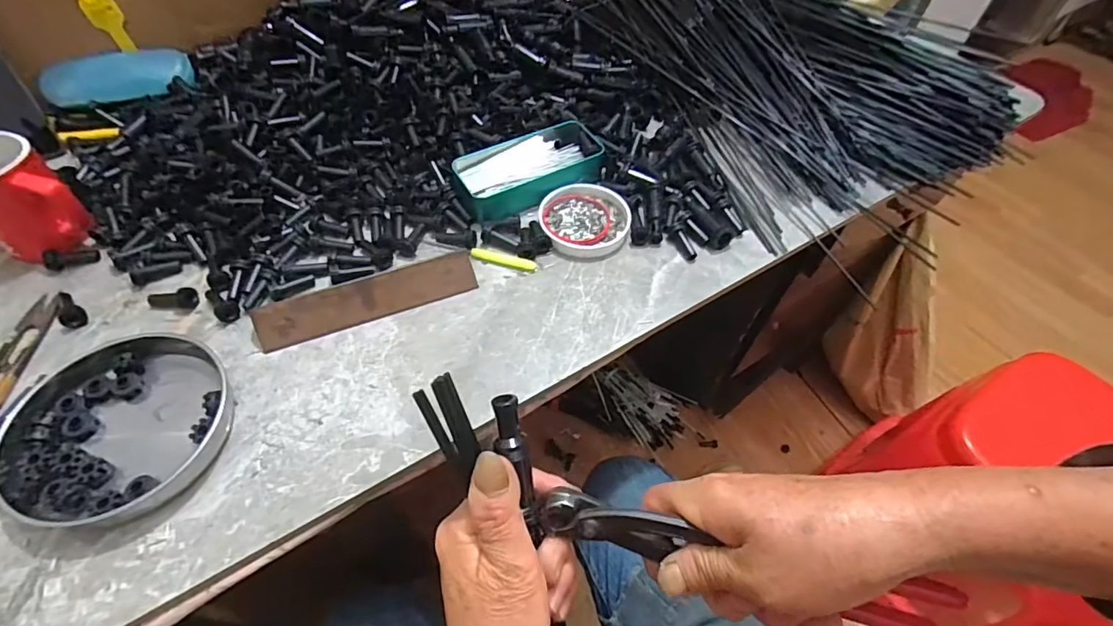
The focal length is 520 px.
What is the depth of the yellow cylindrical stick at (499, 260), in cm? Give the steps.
Endpoints: (469, 251), (538, 268)
Real size ≈ 6.6 cm
Size in pixels = √((538 - 469)² + (268 - 251)²) = 71 px
Distance from the camera = focal length · real size / size in pixels = 520 · 6.6 / 71 = 48.3 cm
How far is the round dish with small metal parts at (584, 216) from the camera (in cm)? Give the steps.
Endpoints: (537, 221), (631, 221)
Real size ≈ 9.2 cm
Size in pixels = 631 - 537 = 94 px
Distance from the camera = focal length · real size / size in pixels = 520 · 9.2 / 94 = 50.9 cm
